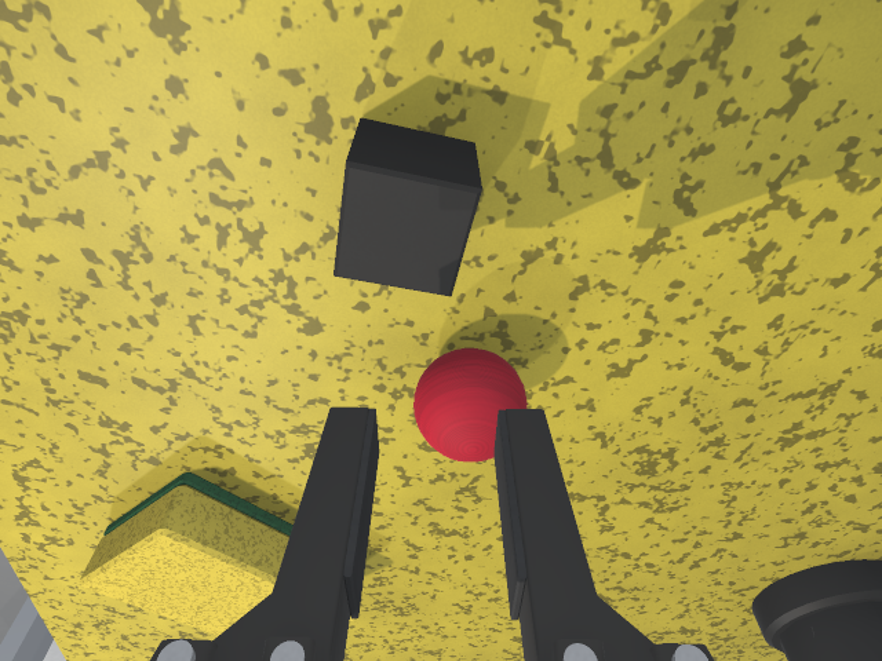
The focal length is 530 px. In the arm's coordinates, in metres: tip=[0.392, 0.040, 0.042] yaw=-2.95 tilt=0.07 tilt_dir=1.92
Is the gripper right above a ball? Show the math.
Ball: pixel (466, 402)
Where the gripper would land: (436, 262)
Offset right in the picture ≈ 0.010 m
Offset up in the picture ≈ -0.032 m
Picture right, in the arm's axes = (cos(yaw), sin(yaw)) = (cos(-2.95), sin(-2.95)) = (-0.982, -0.190)
Picture up, in the arm's axes = (-sin(yaw), cos(yaw)) = (0.190, -0.982)
Move = offset right × picture right + offset up × picture up = 0.010 × (-0.982, -0.190) + (-0.032) × (0.190, -0.982) = (-0.016, 0.030) m
Goal = tip + move = (0.392, 0.040) + (-0.016, 0.030) = (0.376, 0.070) m
Length of the move = √((-0.016)² + 0.030²) = 0.034 m
Lined up (within 0.02 m)? 0.034 ≥ 0.02, so no
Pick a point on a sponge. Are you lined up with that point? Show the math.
Sponge: pixel (190, 555)
Where the gripper would land: (436, 262)
Offset right in the picture ≈ -0.106 m
Offset up in the picture ≈ -0.132 m
Picture right, in the arm's axes = (cos(yaw), sin(yaw)) = (cos(-2.95), sin(-2.95)) = (-0.982, -0.190)
Picture up, in the arm's axes = (-sin(yaw), cos(yaw)) = (0.190, -0.982)
Move = offset right × picture right + offset up × picture up = -0.106 × (-0.982, -0.190) + (-0.132) × (0.190, -0.982) = (0.079, 0.150) m
Goal = tip + move = (0.392, 0.040) + (0.079, 0.150) = (0.471, 0.190) m
Length of the move = √(0.079² + 0.150²) = 0.170 m
Lined up (within 0.02 m)? 0.170 ≥ 0.02, so no
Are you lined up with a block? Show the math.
Block: pixel (407, 207)
Where the gripper would land: (436, 262)
Offset right in the picture ≈ -0.007 m
Offset up in the picture ≈ 0.035 m
Picture right, in the arm's axes = (cos(yaw), sin(yaw)) = (cos(-2.95), sin(-2.95)) = (-0.982, -0.190)
Picture up, in the arm's axes = (-sin(yaw), cos(yaw)) = (0.190, -0.982)
Move = offset right × picture right + offset up × picture up = -0.007 × (-0.982, -0.190) + 0.035 × (0.190, -0.982) = (0.014, -0.033) m
Goal = tip + move = (0.392, 0.040) + (0.014, -0.033) = (0.406, 0.007) m
Length of the move = √(0.014² + (-0.033)²) = 0.036 m
Lined up (within 0.02 m)? 0.036 ≥ 0.02, so no
